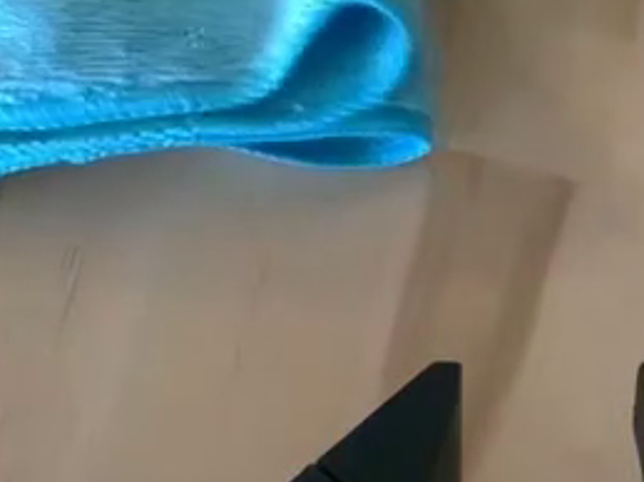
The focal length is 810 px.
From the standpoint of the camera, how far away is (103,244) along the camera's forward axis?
17.5 centimetres

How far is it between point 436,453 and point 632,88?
0.13 m

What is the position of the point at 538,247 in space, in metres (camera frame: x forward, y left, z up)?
(0.168, -0.046, -0.001)

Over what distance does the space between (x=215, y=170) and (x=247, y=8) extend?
37mm

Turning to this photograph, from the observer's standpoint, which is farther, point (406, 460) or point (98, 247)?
point (98, 247)

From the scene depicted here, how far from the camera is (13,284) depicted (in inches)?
6.84

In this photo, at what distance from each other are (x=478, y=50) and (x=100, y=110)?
8.1cm

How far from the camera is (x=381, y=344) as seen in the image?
0.17m

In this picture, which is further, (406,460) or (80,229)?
(80,229)

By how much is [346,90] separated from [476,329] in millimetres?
55

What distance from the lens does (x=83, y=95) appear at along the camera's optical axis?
0.15m

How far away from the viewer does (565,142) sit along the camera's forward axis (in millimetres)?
173

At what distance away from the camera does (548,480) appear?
156 mm

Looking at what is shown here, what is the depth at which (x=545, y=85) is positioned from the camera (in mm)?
177

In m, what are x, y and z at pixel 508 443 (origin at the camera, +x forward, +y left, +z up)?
(0.159, -0.038, -0.041)

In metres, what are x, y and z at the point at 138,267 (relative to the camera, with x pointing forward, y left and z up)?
(0.173, 0.036, -0.005)

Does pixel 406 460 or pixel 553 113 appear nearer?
pixel 406 460

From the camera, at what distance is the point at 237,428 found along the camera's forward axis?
163 millimetres

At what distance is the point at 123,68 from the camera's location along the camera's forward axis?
150mm

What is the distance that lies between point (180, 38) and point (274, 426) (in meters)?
0.07
